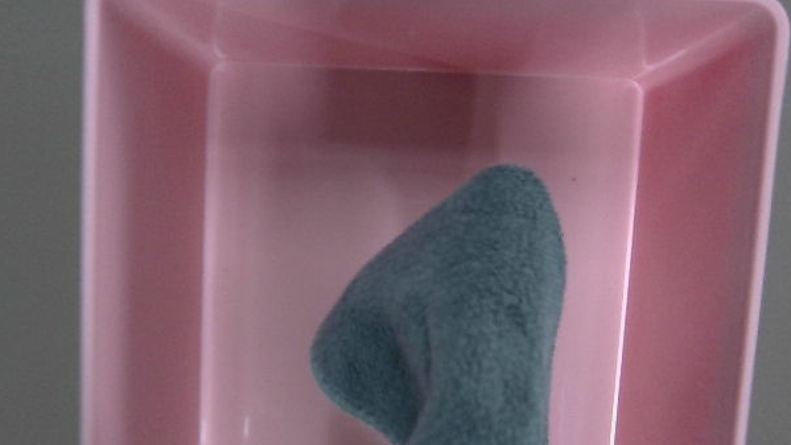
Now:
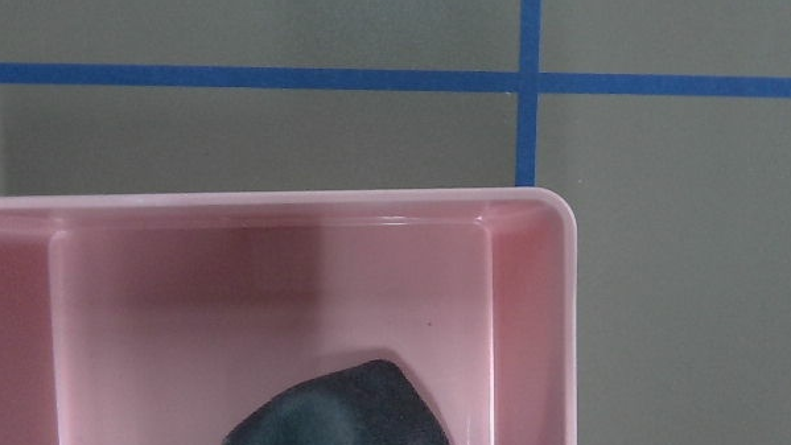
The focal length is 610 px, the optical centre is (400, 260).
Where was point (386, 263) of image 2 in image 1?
[535, 116]
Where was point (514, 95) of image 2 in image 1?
out of view
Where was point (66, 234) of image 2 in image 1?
[226, 67]
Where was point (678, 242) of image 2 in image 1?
out of view
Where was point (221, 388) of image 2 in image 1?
[364, 230]
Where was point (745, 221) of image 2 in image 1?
out of view
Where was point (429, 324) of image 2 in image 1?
[573, 180]
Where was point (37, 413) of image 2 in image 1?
[192, 235]
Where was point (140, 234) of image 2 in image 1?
[298, 70]
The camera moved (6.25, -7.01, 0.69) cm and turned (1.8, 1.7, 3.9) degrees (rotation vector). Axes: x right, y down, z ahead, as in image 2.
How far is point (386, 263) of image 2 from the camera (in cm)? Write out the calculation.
In image 1: (535, 116)
Lens distortion: small
With the camera's turn undone = (535, 116) rotated by (-1.8, -1.7, -3.9) degrees = (506, 129)
Disparity in y = 129 - 263 = -134 px
Pixels from centre = 129 - 260 = -131 px
Depth = (focal length × move down - pixels from centre × move ahead) / disparity = (610 × (-7.01) - (-131) × 0.69) / (-134) = (-4276.1 - (-90.39)) / (-134) = -4185.71 / (-134) = 31.2 cm
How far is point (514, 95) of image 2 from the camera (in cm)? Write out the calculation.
In image 1: out of view, so can't triangulate
Estimated depth ≈ 31.1 cm
